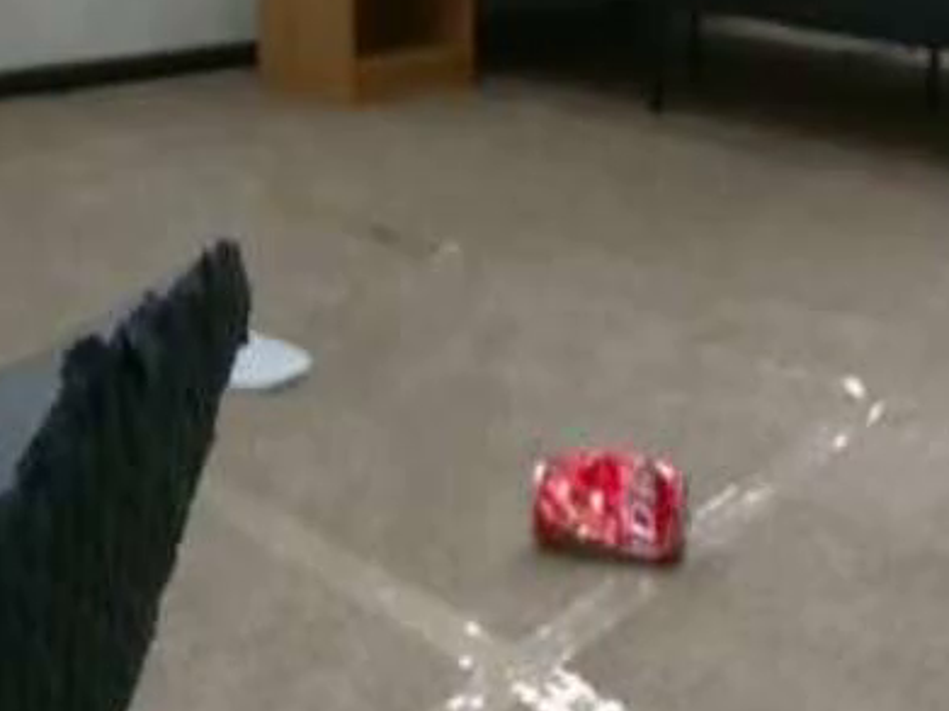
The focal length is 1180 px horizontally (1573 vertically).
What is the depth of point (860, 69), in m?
3.311
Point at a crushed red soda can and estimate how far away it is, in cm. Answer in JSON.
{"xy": [605, 501], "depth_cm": 102.2}
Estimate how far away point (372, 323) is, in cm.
147.2
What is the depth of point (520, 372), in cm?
137.0
